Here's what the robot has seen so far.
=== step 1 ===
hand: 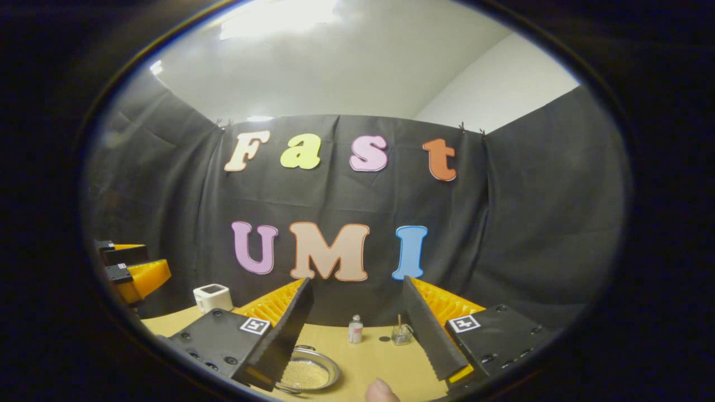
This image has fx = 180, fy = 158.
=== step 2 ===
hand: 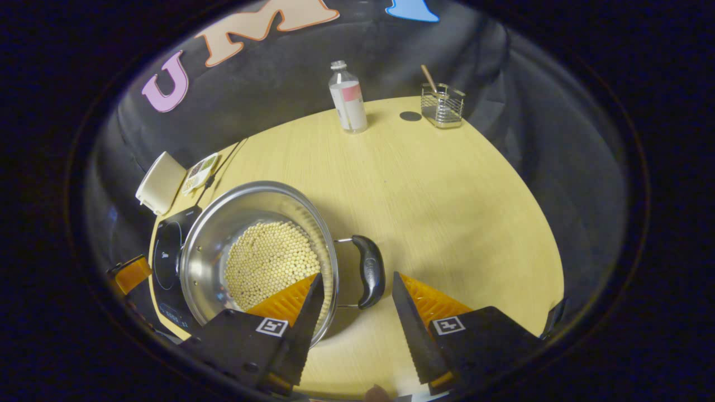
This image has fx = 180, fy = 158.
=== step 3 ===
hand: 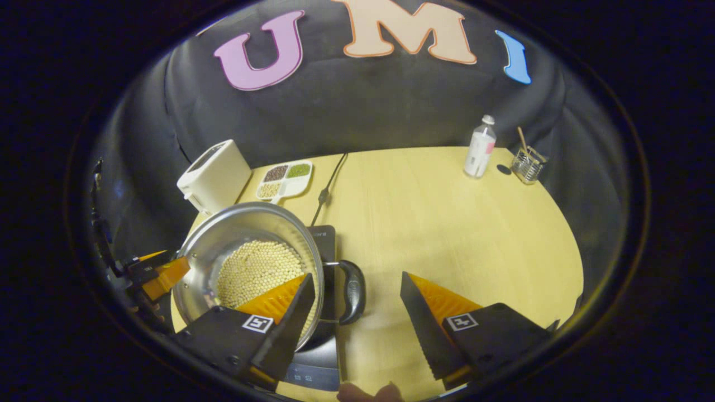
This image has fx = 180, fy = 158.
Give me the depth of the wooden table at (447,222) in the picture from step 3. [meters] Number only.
0.334

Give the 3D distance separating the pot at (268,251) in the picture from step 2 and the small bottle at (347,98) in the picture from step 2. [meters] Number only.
0.345

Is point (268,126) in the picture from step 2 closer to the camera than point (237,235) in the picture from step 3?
no

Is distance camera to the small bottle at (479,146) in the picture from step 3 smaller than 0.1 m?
no

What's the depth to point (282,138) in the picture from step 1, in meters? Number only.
0.952

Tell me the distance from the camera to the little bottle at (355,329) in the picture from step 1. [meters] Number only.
0.573

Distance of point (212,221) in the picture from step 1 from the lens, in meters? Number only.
0.778

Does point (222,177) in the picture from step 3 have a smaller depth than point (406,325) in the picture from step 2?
no

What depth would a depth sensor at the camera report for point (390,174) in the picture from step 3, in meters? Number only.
0.454

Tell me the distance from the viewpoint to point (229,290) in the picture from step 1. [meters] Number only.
0.681

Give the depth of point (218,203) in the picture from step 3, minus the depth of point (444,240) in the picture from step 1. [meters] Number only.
-0.475

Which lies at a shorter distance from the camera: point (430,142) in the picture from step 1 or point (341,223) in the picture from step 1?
point (341,223) in the picture from step 1

